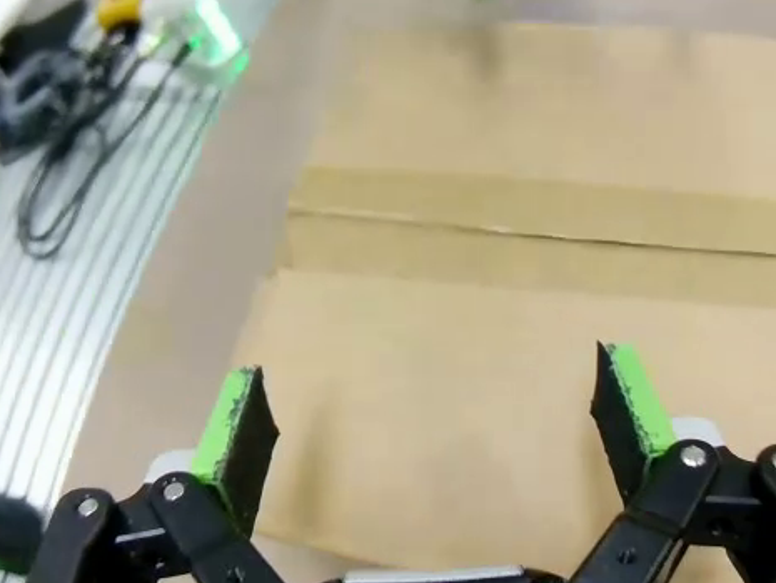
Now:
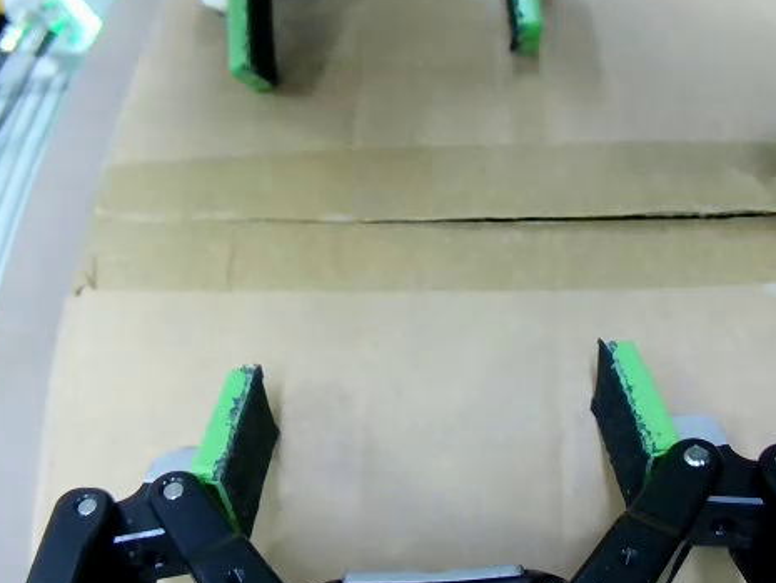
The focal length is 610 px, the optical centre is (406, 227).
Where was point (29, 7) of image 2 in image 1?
[169, 17]
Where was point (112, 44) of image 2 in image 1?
[264, 65]
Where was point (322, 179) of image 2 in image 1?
[493, 204]
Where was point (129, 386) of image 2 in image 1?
[319, 354]
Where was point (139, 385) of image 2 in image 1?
[329, 353]
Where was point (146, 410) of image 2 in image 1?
[334, 373]
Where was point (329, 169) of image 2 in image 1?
[498, 196]
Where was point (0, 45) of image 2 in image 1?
[135, 50]
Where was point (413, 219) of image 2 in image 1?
[564, 242]
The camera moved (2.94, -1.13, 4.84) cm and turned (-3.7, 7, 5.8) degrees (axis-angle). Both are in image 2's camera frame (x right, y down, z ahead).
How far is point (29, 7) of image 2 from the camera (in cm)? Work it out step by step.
Same point in image 1: (169, 17)
Lens distortion: too large to triangulate
Depth by eye: about 54.9 cm
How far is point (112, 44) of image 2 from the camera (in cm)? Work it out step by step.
Same point in image 1: (264, 65)
Lens distortion: too large to triangulate
Depth by eye: about 39.3 cm
